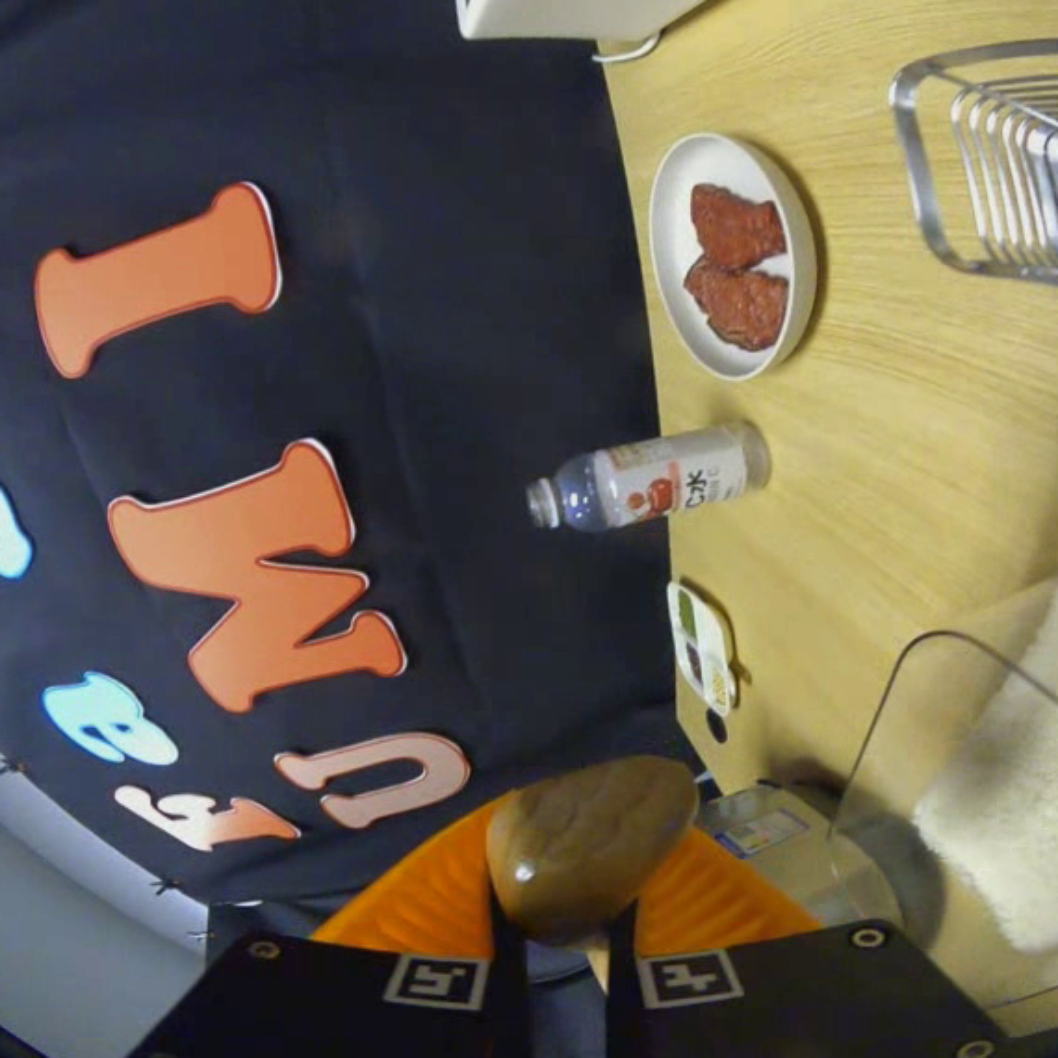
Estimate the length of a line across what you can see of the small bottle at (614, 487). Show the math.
True size ≈ 18.9 cm
Endpoints: (530, 505), (768, 456)
Size in pixels = sqrt((768 - 530)^2 + (505 - 456)^2) = 243 px
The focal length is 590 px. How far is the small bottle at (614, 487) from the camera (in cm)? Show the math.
Depth = focal length * true size / size in pixels = 590 * 18.9 / 243 = 45.9 cm
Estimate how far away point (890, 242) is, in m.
0.236
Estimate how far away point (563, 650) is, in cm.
82.5
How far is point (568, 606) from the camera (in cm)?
79.3
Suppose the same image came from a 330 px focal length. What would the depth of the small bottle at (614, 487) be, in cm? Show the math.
Depth = focal length * true size / size in pixels = 330 * 18.9 / 243 = 25.7 cm
